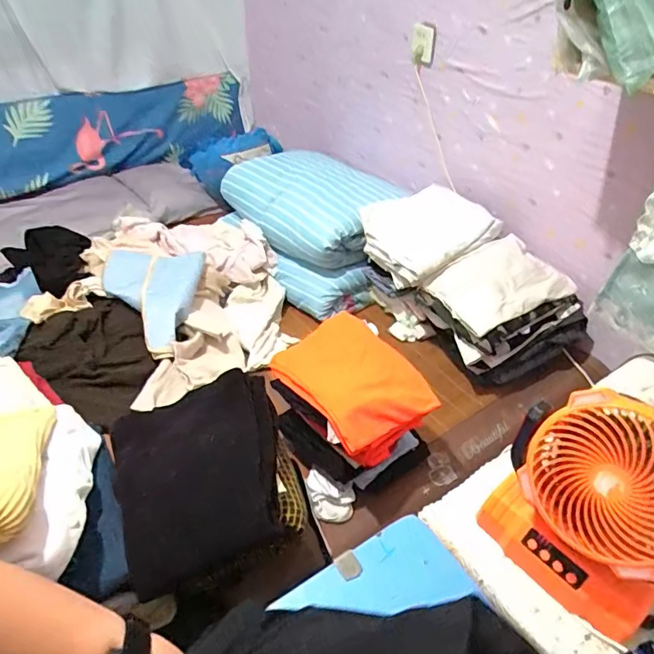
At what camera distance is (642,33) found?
0.722 metres

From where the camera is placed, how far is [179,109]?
2.309m

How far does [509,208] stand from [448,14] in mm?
555

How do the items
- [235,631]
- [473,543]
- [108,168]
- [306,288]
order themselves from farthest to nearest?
[108,168], [306,288], [473,543], [235,631]

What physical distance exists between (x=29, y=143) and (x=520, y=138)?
6.180 ft

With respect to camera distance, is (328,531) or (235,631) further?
(328,531)

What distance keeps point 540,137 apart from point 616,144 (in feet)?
0.707

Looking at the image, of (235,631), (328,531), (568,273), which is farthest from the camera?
(568,273)

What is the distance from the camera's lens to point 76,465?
25.69 inches

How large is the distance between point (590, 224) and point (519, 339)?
34.8cm

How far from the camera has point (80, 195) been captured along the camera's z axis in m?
1.922

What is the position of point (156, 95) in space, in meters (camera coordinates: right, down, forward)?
(-0.785, -1.068, 2.205)

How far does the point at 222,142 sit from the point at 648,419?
1748 mm

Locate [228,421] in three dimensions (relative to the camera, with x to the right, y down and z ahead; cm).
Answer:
(-14.6, 14.1, 70.9)

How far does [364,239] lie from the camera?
1390 millimetres

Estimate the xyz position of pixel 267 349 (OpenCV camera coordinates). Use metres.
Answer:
(-0.171, 0.066, 1.377)

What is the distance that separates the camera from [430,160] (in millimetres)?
1654

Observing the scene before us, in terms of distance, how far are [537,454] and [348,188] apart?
3.865 feet

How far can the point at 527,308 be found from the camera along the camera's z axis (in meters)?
1.155

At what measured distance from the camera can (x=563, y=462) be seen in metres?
0.492

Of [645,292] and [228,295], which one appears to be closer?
[645,292]

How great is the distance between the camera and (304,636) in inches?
18.67

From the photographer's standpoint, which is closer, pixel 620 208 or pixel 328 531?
pixel 328 531
